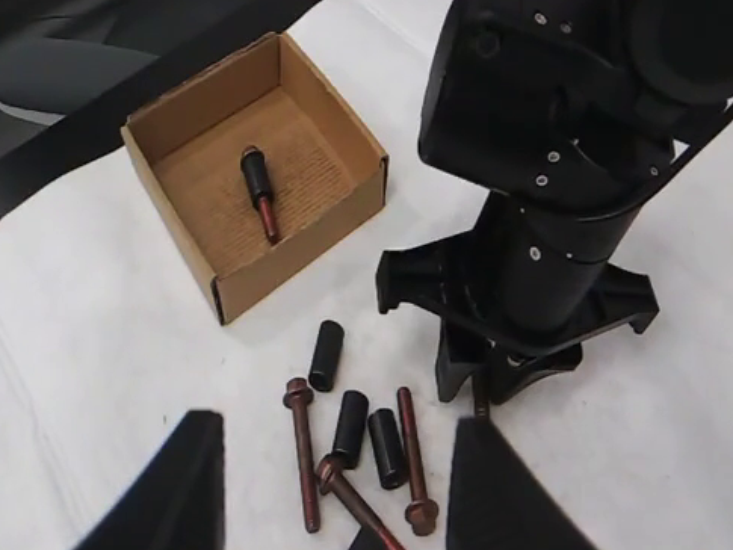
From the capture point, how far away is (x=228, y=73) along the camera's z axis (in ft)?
1.744

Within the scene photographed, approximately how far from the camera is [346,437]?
1.281 ft

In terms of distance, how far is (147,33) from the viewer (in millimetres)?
965

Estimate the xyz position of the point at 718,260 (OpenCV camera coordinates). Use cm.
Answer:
(21.1, -0.9, 46.3)

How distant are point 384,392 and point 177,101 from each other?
25.6 cm

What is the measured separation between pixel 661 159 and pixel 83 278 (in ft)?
1.170

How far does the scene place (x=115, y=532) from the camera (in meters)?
0.085

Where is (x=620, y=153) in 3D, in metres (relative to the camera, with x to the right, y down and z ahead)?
(0.086, -0.041, 0.257)

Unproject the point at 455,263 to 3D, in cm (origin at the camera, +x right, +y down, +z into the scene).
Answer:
(4.2, -0.5, 35.2)

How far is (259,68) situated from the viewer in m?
0.548

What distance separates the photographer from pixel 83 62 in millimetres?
620

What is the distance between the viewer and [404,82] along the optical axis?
0.577 metres

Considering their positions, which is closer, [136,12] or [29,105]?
[29,105]

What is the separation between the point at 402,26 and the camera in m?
0.617

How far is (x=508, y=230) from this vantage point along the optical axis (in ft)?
1.051

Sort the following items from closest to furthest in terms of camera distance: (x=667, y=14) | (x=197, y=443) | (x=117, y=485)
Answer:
(x=197, y=443) < (x=667, y=14) < (x=117, y=485)

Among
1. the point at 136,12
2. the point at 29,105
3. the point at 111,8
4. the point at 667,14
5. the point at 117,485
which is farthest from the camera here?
the point at 111,8

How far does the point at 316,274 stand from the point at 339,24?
26.2 centimetres

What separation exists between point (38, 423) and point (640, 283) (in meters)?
0.327

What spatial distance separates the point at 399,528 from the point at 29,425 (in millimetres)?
212

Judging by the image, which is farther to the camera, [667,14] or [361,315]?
[361,315]

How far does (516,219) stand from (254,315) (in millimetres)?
199

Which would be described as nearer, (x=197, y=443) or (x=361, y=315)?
(x=197, y=443)
